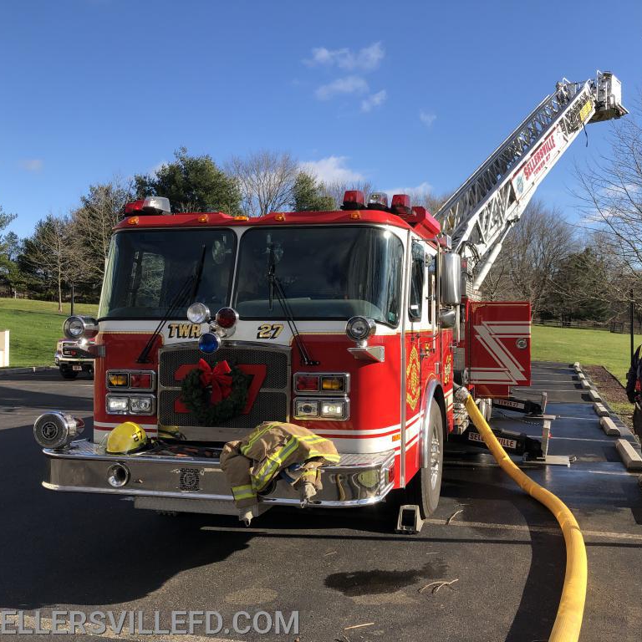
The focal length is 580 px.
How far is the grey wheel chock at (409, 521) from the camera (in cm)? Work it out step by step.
Opposite edges: (409, 504), (409, 535)
Physical size ≈ 24.7 cm
Size in pixels = 535 - 504 = 31 px
Depth = focal length × physical size / size in pixels = 580 × 24.7 / 31 = 462.1 cm
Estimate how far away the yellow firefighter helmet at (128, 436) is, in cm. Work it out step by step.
Opposite edges: (106, 440), (147, 440)
Physical size ≈ 28.8 cm
Size in pixels = 147 - 106 = 41 px
Depth = focal length × physical size / size in pixels = 580 × 28.8 / 41 = 407.4 cm
